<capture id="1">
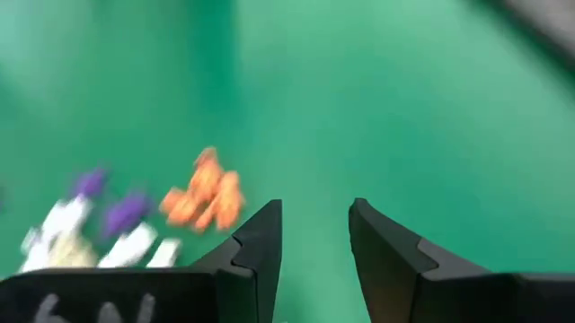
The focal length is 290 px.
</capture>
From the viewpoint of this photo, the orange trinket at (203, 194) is 206 millimetres away.
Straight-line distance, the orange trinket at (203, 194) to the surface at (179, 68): 148 millimetres.
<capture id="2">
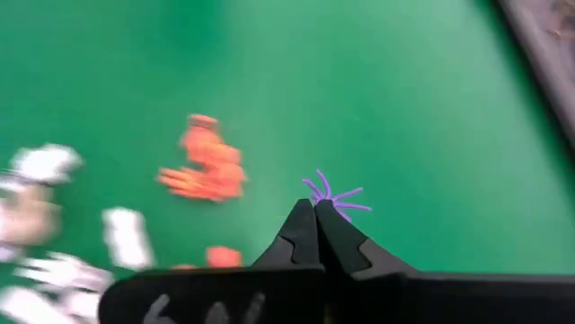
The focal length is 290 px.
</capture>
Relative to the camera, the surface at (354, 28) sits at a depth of 331 millimetres.
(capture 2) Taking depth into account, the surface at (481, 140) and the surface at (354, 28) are 191 millimetres apart.
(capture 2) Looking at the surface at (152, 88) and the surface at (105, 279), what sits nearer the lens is the surface at (105, 279).
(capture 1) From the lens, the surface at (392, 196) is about 228 millimetres away.
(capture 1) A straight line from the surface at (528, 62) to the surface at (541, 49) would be 29 millimetres long.
